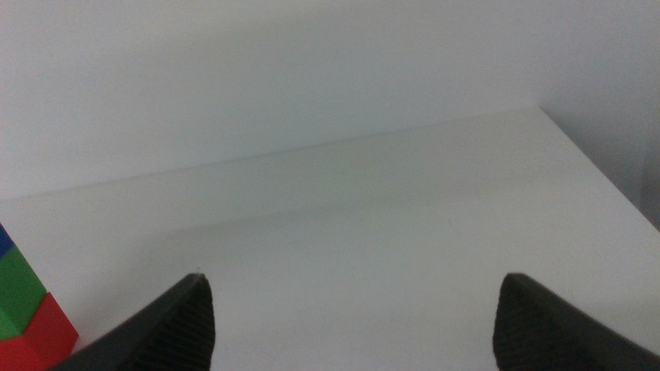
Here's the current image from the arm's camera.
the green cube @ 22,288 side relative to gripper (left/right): left
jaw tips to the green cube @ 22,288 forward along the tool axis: 194 millimeters
